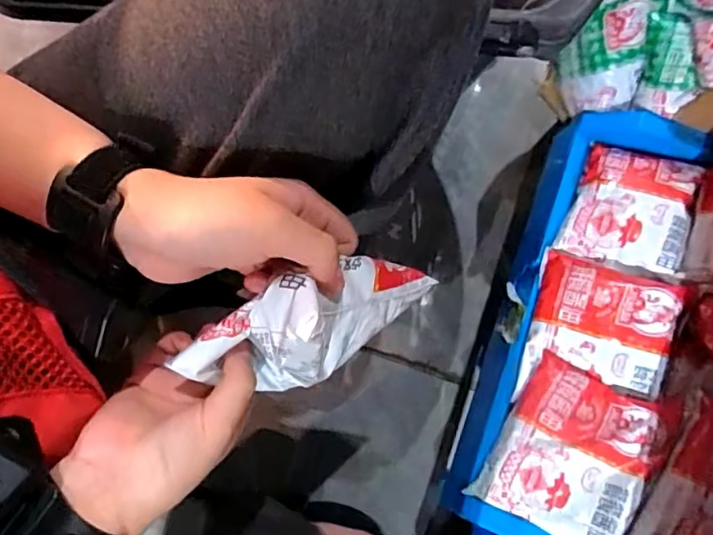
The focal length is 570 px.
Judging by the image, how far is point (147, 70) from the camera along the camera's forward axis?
250 mm

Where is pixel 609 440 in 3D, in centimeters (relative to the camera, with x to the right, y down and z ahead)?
(19.5, 13.7, 49.8)

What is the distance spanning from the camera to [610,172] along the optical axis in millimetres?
576

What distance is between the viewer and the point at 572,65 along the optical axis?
1.995ft

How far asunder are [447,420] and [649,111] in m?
0.403

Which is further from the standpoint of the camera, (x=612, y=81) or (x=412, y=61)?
(x=612, y=81)

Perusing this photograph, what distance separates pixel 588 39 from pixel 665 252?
0.705 ft

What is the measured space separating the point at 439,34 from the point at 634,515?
0.408m

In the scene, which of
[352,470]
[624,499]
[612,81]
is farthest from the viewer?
[352,470]

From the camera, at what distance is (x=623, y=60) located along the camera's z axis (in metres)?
0.583

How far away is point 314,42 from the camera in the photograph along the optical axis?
0.233 m

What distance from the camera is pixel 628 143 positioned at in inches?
23.70

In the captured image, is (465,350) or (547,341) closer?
(547,341)

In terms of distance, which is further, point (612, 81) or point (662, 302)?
point (612, 81)

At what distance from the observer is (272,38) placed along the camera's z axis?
23.3cm

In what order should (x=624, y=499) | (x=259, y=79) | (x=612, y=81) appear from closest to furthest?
(x=259, y=79) < (x=624, y=499) < (x=612, y=81)

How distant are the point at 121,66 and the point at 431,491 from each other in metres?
0.617

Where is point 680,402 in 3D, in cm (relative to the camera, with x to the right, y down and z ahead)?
(25.2, 10.8, 51.2)

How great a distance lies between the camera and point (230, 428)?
0.919 feet

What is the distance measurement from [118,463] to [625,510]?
39.0 cm

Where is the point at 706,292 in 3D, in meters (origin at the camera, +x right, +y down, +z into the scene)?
(0.287, 0.021, 0.542)

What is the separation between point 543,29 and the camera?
1.309ft
